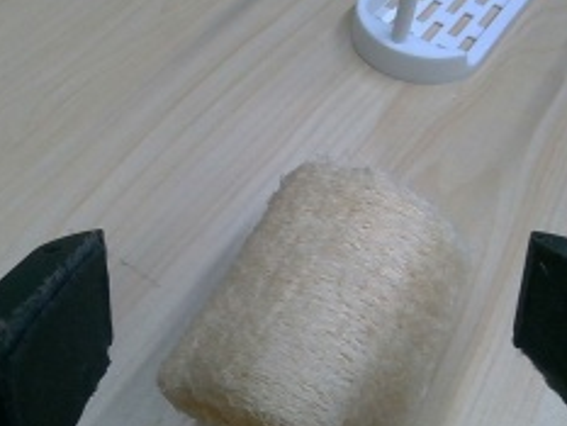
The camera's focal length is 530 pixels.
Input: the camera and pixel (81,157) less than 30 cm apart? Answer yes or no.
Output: yes
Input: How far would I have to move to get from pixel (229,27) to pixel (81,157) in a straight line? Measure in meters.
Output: That's roughly 0.104 m.
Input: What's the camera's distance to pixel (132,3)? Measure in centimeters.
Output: 28.2 cm.
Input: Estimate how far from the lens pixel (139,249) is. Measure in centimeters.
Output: That's 20.0 cm.
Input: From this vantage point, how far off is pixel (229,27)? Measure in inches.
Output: That's 10.7 in.
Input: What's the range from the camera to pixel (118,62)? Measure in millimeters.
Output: Close to 257 mm.
